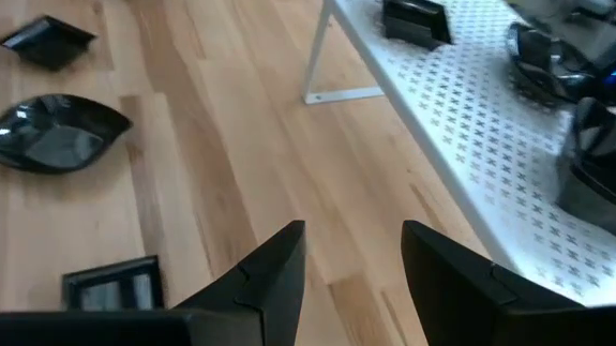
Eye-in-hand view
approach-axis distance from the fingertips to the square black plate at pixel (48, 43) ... 29 cm
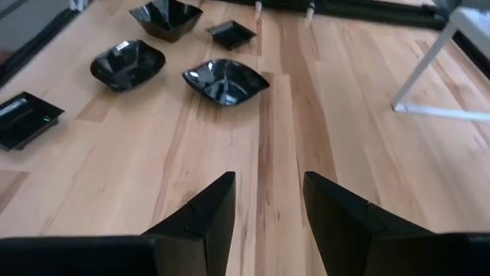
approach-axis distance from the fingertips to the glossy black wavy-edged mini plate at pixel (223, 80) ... 24 cm
